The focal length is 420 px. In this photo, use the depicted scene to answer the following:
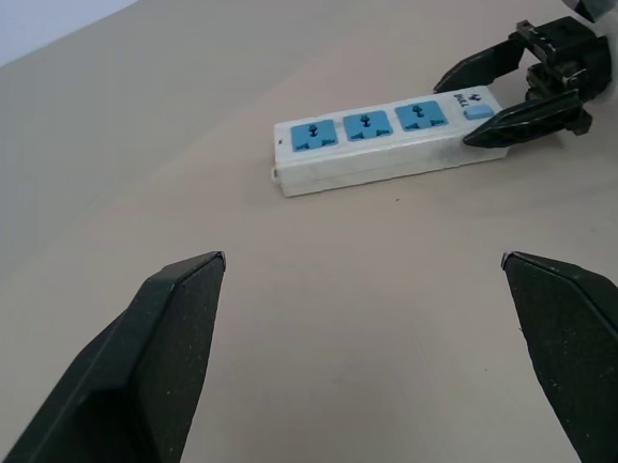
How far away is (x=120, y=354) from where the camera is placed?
0.061 m

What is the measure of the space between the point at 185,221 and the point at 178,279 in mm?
242

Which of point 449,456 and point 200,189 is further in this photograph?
point 200,189

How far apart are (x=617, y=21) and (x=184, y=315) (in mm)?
302

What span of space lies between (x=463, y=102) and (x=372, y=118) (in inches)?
2.66

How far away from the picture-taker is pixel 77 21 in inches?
22.94

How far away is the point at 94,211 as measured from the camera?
0.331m

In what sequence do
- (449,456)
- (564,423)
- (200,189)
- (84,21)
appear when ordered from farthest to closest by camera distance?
1. (84,21)
2. (200,189)
3. (449,456)
4. (564,423)

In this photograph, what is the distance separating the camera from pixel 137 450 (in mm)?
64

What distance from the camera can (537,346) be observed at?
86 mm

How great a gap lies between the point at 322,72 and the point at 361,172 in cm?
16.5

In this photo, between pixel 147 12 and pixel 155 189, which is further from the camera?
pixel 147 12

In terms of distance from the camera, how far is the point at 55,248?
31.0 cm

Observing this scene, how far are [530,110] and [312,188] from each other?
15.4 centimetres

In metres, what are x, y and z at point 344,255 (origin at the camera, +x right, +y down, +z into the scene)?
(0.023, 0.015, 0.270)

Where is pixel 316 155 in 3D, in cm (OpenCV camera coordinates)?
(0.5, -5.3, 29.3)

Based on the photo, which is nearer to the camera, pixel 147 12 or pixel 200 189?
pixel 200 189

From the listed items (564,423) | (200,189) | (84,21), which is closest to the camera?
(564,423)

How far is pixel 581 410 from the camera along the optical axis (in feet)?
0.235

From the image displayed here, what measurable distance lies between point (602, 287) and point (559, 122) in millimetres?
242

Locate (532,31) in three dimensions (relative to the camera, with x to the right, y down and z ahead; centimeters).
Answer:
(15.3, -13.7, 28.2)

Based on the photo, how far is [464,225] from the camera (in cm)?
27.1

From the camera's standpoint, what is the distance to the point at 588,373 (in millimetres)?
69
